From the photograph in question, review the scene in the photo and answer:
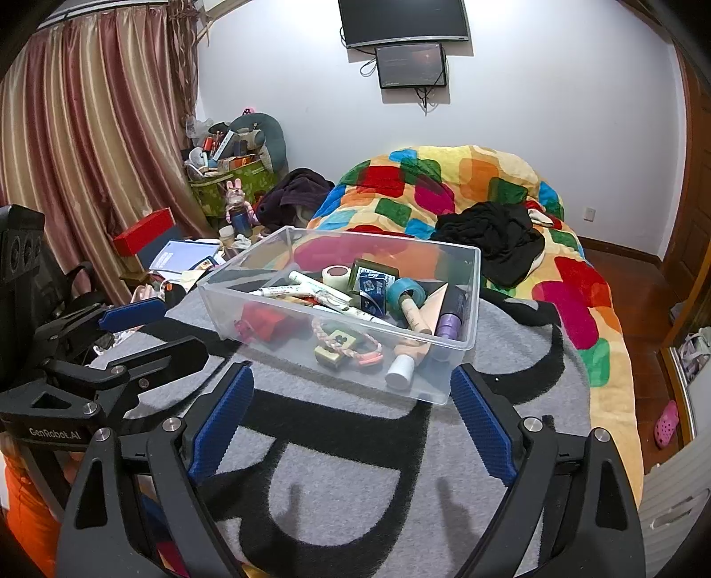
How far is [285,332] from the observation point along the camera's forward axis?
0.229 meters

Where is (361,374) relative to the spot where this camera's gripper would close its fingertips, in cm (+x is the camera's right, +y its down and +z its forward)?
(0.9, 2.8, 8.7)

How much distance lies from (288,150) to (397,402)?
2006 millimetres

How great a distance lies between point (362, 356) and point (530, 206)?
2.730 ft

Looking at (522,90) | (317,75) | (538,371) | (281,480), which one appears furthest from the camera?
(317,75)

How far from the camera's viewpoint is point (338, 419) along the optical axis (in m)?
0.199

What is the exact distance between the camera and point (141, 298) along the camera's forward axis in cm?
68.0

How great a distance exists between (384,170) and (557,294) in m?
0.643

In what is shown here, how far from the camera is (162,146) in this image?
135.5cm

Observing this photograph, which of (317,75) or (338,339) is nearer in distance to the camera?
(338,339)

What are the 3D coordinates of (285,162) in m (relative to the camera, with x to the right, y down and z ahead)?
(-0.474, -0.988, 1.843)

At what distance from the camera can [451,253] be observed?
0.944ft

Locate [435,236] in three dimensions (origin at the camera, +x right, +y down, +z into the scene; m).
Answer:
(0.218, -0.149, 0.663)

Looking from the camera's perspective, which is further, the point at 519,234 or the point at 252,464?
the point at 519,234

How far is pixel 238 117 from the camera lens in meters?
1.629

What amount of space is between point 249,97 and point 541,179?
1.962 meters

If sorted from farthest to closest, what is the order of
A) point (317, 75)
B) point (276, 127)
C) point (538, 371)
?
point (276, 127), point (317, 75), point (538, 371)

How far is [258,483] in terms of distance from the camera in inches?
6.00

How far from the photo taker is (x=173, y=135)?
1.462 meters

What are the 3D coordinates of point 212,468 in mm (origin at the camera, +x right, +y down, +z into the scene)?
(-41, 52, 63)

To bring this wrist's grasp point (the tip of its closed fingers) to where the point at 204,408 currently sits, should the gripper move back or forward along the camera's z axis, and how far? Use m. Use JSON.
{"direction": "back", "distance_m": 0.053}

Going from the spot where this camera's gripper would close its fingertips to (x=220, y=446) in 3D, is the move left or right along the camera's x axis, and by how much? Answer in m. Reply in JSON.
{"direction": "left", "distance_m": 0.043}

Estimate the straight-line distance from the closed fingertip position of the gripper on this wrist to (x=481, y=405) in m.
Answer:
0.066

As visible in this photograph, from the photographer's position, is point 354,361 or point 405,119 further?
point 405,119

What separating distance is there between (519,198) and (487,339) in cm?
72.3

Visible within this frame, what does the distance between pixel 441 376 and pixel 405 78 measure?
1.653 meters

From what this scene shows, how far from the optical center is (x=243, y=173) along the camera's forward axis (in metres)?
1.564
